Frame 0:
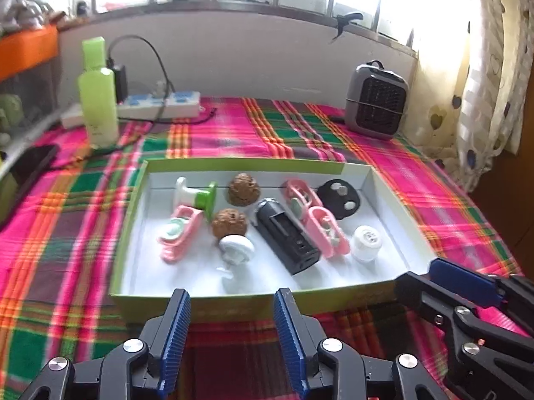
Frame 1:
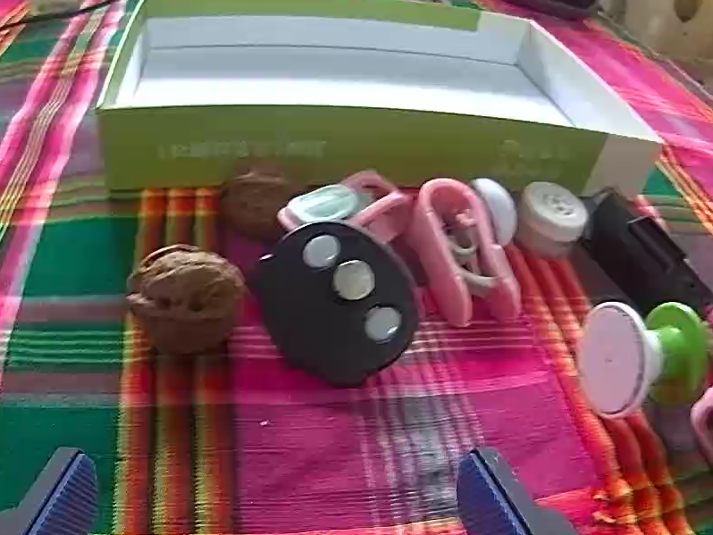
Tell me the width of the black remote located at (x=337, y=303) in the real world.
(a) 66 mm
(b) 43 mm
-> b
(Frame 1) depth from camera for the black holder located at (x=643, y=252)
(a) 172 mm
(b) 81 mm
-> a
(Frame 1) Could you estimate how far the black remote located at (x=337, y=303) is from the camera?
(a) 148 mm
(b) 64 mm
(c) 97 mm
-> a
